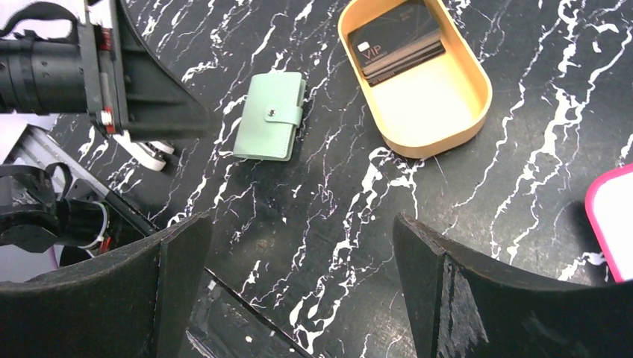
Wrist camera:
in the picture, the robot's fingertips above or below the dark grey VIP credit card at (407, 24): below
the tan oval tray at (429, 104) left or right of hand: right
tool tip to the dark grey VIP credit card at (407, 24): 0.283 m
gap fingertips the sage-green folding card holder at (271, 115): 0.248 m
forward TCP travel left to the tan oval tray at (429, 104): 0.188 m
